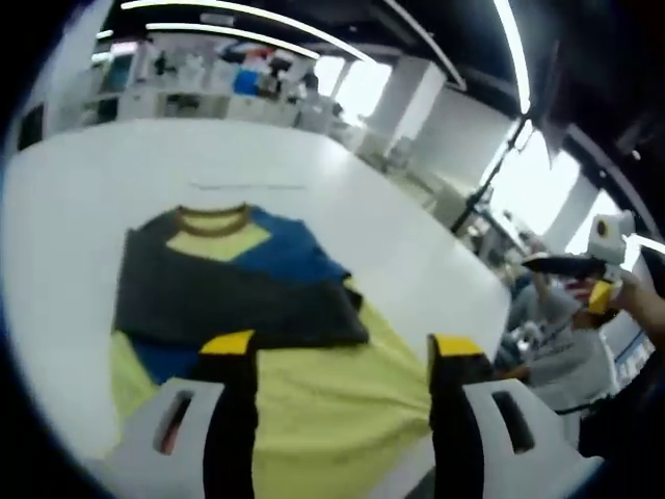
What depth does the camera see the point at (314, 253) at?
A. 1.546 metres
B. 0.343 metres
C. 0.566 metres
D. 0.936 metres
B. 0.343 metres
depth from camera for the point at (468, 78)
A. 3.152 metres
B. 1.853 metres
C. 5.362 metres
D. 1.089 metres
A. 3.152 metres
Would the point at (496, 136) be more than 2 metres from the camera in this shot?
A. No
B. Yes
B. Yes
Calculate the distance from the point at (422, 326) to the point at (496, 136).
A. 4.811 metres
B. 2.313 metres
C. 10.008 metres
A. 4.811 metres
